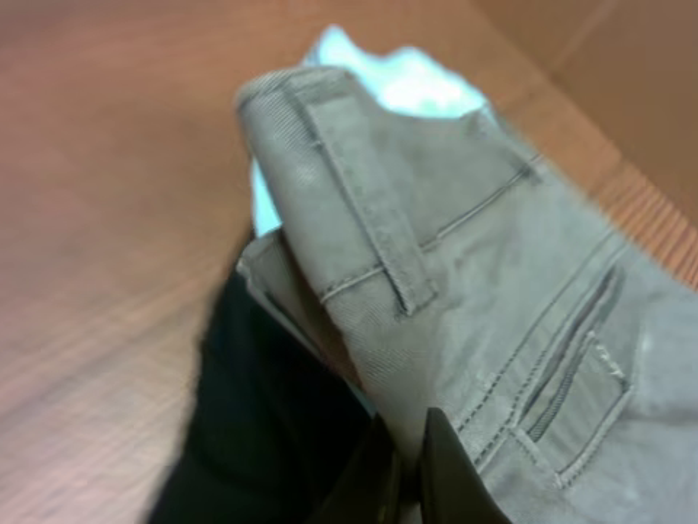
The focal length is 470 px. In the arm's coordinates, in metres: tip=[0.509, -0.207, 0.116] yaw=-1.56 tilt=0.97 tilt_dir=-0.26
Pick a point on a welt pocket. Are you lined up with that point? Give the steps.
Welt pocket: pixel (573, 366)
Spot straight below the gripper: (311, 470)
Offset right in the picture ~ 0.109 m
Offset up in the picture ~ 0.045 m
Picture right, in the arm's axes = (cos(yaw), sin(yaw)) = (cos(-1.56), sin(-1.56)) = (0.011, -1.000)
Picture up, in the arm's axes = (-sin(yaw), cos(yaw)) = (1.000, 0.011)
Move = offset right * picture right + offset up * picture up = 0.109 * (0.011, -1.000) + 0.045 * (1.000, 0.011) = (0.046, -0.109) m
Goal = tip + move = (0.509, -0.207) + (0.046, -0.109) = (0.555, -0.316) m
Length of the move = sqrt(0.046**2 + (-0.109)**2) = 0.118 m
Lined up (within 0.02 m)? 0.118 >= 0.02, so no
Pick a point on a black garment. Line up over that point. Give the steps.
Black garment: pixel (261, 424)
Spot straight below the gripper: (311, 470)
Offset right in the picture ~ -0.021 m
Offset up in the picture ~ 0.016 m
Picture right, in the arm's axes = (cos(yaw), sin(yaw)) = (cos(-1.56), sin(-1.56)) = (0.011, -1.000)
Picture up, in the arm's axes = (-sin(yaw), cos(yaw)) = (1.000, 0.011)
Move = offset right * picture right + offset up * picture up = -0.021 * (0.011, -1.000) + 0.016 * (1.000, 0.011) = (0.016, 0.021) m
Goal = tip + move = (0.509, -0.207) + (0.016, 0.021) = (0.525, -0.186) m
Length of the move = sqrt(0.016**2 + 0.021**2) = 0.026 m
Lined up already (within 0.02 m)? 0.026 >= 0.02, so no
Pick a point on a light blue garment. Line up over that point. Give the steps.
Light blue garment: pixel (386, 79)
Spot straight below the gripper: (311, 470)
Offset right in the picture ~ 0.024 m
Offset up in the picture ~ 0.226 m
Picture right, in the arm's axes = (cos(yaw), sin(yaw)) = (cos(-1.56), sin(-1.56)) = (0.011, -1.000)
Picture up, in the arm's axes = (-sin(yaw), cos(yaw)) = (1.000, 0.011)
Move = offset right * picture right + offset up * picture up = 0.024 * (0.011, -1.000) + 0.226 * (1.000, 0.011) = (0.226, -0.022) m
Goal = tip + move = (0.509, -0.207) + (0.226, -0.022) = (0.735, -0.229) m
Length of the move = sqrt(0.226**2 + (-0.022)**2) = 0.227 m
Lined up already (within 0.02 m)? 0.227 >= 0.02, so no
